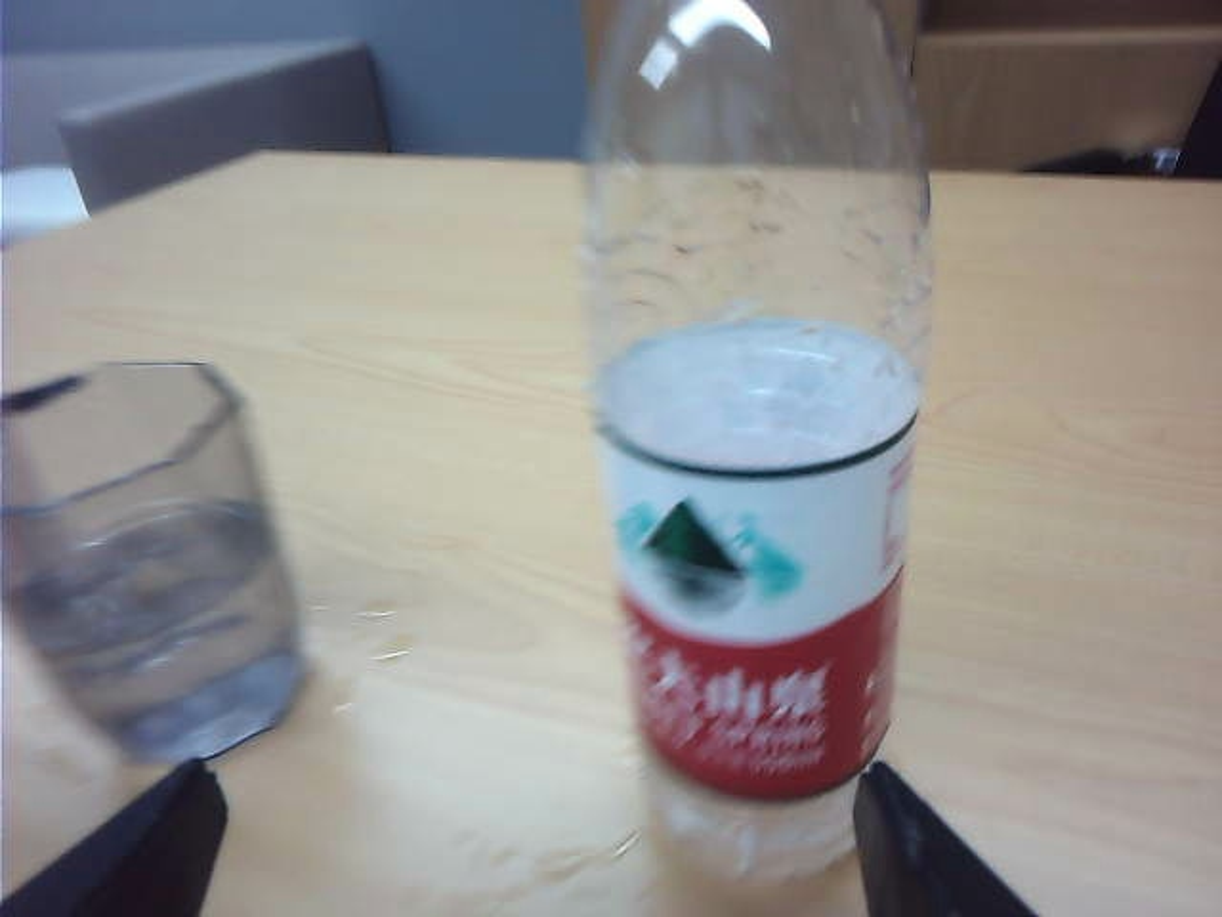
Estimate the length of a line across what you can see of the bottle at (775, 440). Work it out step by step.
Actual size ≈ 5.5 cm
Edge pixels: (602, 440), (911, 440)
Apparent size = 911 − 602 = 309 px
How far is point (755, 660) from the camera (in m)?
0.168
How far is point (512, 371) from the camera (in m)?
0.484
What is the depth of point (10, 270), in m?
0.713
